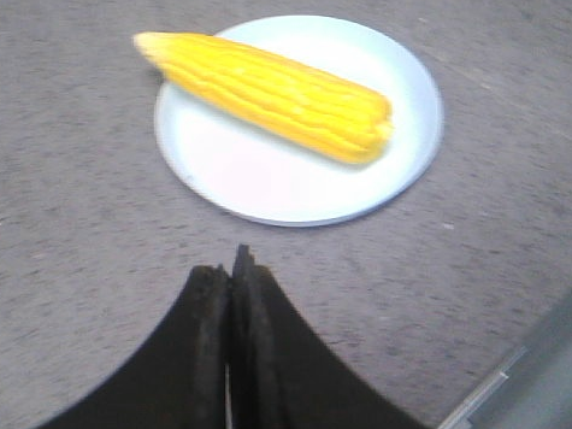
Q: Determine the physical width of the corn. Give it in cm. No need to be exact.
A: 4
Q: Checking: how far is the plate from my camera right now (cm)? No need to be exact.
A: 38
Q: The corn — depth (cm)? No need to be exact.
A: 35
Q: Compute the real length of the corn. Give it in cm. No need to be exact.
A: 19
